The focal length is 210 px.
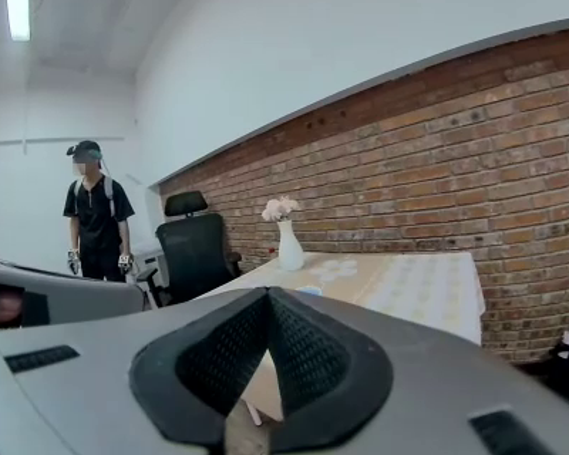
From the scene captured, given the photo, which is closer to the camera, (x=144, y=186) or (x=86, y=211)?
(x=86, y=211)

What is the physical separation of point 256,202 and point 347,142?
0.723 meters

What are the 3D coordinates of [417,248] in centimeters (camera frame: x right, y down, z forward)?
(57.9, 10.7, 88.4)

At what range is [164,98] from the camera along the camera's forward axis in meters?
1.715

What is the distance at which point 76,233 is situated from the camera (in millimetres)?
1357

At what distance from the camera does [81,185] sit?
1299mm

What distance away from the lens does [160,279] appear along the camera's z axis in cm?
192.3

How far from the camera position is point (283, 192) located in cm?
126.1

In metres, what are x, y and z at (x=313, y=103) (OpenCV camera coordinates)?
(0.138, -0.545, 0.846)

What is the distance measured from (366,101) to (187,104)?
1407mm

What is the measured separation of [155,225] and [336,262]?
2.526 m

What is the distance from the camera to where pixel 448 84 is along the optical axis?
0.611m

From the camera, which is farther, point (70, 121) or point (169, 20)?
point (70, 121)

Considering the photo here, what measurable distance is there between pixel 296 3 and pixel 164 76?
5.490 feet

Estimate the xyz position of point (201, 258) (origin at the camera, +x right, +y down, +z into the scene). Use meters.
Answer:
(-0.622, 0.245, 1.575)

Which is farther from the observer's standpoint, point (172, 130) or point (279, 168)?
point (172, 130)

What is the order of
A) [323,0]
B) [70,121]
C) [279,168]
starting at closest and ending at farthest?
[323,0], [279,168], [70,121]

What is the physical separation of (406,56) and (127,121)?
324.5 cm

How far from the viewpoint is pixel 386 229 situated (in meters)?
0.951

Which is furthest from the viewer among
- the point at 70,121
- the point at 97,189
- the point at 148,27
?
the point at 70,121

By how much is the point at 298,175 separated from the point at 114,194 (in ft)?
4.932

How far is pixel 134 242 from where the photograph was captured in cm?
242.9

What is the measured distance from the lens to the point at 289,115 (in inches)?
37.93
